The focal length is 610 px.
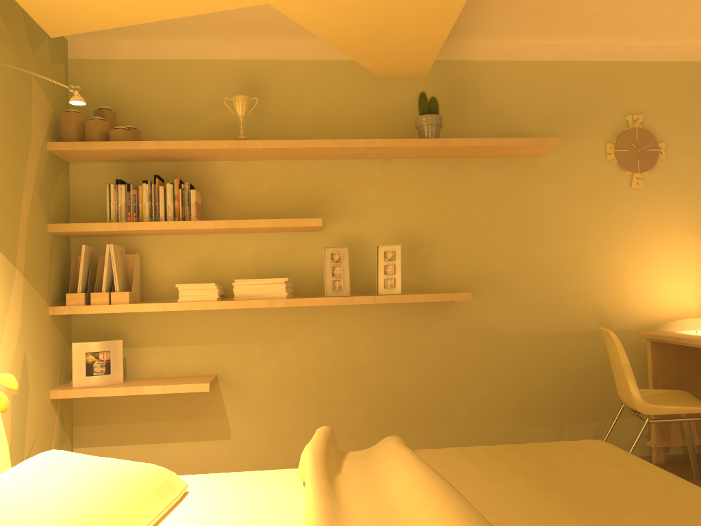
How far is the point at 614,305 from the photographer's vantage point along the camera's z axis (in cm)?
350

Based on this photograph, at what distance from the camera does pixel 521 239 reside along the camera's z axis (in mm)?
3467

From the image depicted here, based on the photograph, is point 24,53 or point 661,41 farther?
point 661,41

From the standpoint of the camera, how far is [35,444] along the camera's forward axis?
2.73 meters

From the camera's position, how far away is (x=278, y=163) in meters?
3.35

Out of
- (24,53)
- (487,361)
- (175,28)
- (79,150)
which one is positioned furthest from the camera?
(487,361)

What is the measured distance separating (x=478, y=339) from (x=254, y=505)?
1.93 m

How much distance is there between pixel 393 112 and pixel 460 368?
1489 mm

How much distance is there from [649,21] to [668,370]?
190 cm

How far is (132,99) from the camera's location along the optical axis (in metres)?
3.29

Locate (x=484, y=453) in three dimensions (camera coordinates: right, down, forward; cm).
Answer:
(47, 67, 213)

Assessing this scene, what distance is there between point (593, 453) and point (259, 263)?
1.93m

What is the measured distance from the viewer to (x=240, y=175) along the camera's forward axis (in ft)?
10.9

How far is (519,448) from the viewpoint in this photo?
2.17 meters

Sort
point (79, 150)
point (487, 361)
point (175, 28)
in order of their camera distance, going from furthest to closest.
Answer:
point (487, 361) → point (175, 28) → point (79, 150)

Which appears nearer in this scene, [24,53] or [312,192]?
[24,53]

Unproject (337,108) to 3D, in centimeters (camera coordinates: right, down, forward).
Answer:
(-7, -86, 340)

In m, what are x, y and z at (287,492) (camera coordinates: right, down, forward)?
(-0.20, 0.72, 1.91)

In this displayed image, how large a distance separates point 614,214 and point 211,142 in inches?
90.7

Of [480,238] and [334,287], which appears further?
[480,238]

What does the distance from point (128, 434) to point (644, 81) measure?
3.54 m

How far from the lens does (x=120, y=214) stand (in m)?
3.06

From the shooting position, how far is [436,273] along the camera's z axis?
341cm
